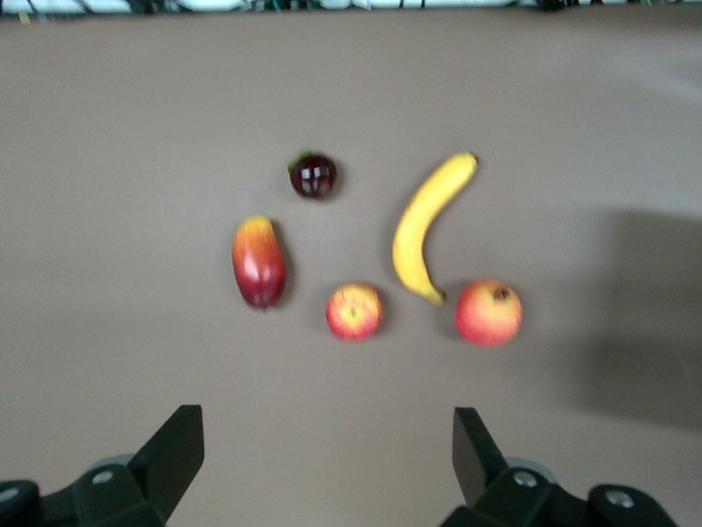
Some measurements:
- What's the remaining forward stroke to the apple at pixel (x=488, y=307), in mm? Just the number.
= 321
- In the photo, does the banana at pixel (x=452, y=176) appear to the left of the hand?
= No
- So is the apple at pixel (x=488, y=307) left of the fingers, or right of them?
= right
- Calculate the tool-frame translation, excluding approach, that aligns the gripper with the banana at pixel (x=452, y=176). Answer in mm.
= right 129 / up 143
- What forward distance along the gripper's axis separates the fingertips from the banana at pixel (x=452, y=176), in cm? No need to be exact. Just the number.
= 37
